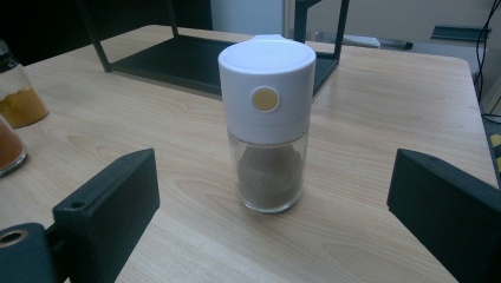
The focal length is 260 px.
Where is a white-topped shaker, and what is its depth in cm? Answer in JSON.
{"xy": [268, 122], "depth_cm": 16.6}
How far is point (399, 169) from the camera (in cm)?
8.8
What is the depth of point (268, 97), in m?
0.155
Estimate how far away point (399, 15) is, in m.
1.372
